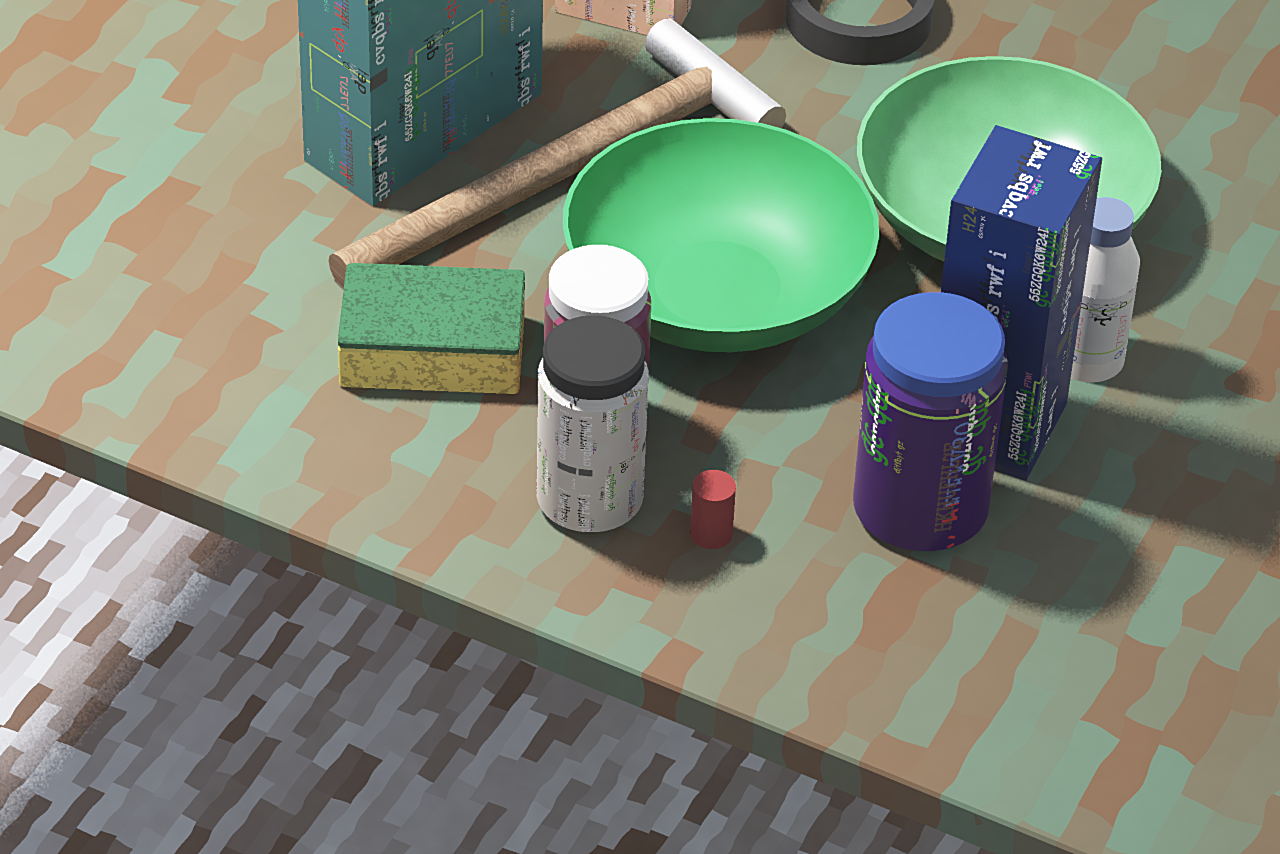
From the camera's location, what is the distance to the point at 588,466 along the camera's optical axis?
90.74 inches

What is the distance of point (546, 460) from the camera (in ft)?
7.613

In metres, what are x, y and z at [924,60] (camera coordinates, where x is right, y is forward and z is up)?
(0.186, 2.660, 0.240)

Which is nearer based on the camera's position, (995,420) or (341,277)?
(995,420)

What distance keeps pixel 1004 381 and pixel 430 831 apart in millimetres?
909

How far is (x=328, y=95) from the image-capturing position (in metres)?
2.512

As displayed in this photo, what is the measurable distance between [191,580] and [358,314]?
2.772ft

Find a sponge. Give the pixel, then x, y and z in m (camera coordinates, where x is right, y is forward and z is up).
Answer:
[431,328], at (-0.124, 2.411, 0.059)

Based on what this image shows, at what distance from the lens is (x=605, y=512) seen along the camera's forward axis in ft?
7.656

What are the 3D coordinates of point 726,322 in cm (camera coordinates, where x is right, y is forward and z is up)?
(5.3, 247.3, 6.4)

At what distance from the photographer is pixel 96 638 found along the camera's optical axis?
10.413ft

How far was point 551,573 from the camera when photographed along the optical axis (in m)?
2.328

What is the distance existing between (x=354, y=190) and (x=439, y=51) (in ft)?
0.352

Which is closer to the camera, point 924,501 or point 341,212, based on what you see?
point 924,501

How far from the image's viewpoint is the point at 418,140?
8.347 feet

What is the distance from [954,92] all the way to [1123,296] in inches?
9.56

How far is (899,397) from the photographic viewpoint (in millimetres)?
2264

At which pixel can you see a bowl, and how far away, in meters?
(729,229), 2.531 meters
